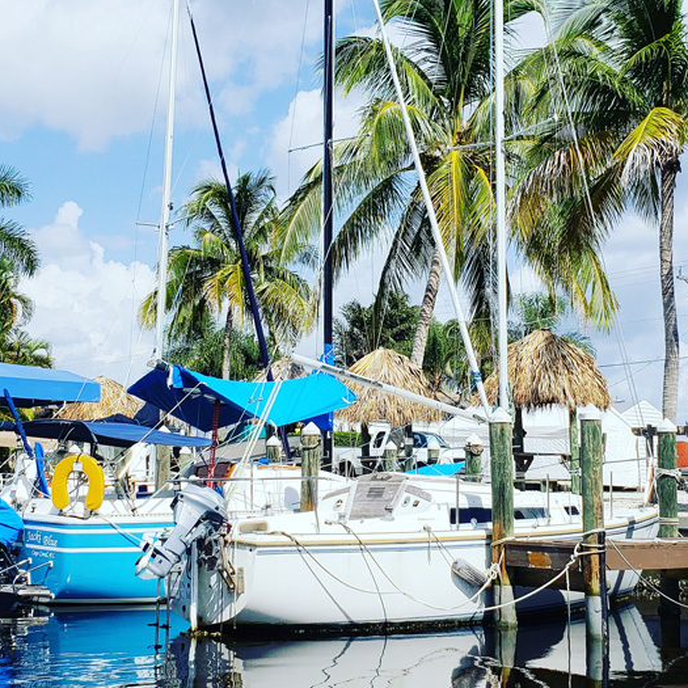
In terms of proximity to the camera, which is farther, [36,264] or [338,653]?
[36,264]

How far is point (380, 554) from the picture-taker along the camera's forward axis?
43.1ft

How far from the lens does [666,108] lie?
66.2ft

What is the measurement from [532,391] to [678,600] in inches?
290

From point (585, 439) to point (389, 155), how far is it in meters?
12.4

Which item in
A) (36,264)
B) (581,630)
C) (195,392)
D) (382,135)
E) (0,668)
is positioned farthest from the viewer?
(36,264)

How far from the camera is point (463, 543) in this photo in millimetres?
13479

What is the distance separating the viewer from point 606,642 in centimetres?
1168

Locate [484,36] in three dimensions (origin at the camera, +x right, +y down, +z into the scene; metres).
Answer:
(3.75, -8.23, 25.10)

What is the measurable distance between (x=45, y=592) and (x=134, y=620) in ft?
5.19

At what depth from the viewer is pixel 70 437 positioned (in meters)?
17.5

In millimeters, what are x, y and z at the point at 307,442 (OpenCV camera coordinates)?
(-632, 1691, 16226)

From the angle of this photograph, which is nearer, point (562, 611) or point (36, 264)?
point (562, 611)

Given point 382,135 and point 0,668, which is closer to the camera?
point 0,668

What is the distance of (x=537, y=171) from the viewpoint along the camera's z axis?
20496 mm

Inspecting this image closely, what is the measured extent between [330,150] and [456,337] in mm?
41303

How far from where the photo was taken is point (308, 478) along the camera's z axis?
47.4ft

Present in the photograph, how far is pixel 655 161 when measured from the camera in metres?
19.9

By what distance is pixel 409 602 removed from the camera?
13.4 metres

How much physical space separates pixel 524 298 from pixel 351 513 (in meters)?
54.1

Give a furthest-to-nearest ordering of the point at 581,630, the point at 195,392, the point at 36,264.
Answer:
the point at 36,264, the point at 195,392, the point at 581,630

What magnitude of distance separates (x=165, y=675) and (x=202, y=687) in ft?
2.57

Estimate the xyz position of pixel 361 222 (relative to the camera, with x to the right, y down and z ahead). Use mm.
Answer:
(456, -3266, 25180)
